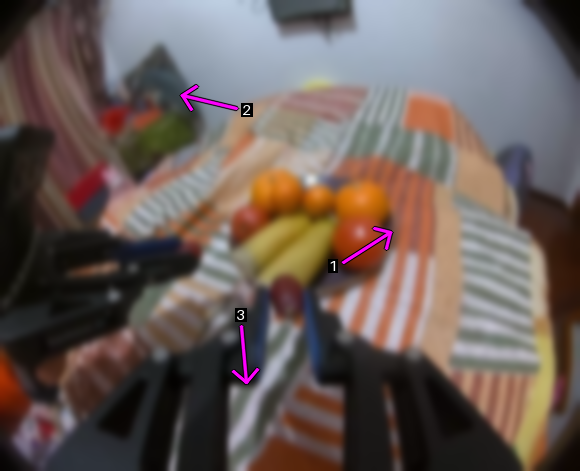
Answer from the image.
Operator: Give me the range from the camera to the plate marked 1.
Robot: I'd estimate 21.4 cm.
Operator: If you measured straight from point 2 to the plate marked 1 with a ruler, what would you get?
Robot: That's roughly 156.7 cm.
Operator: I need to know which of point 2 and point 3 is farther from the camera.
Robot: Point 2 lies farther out.
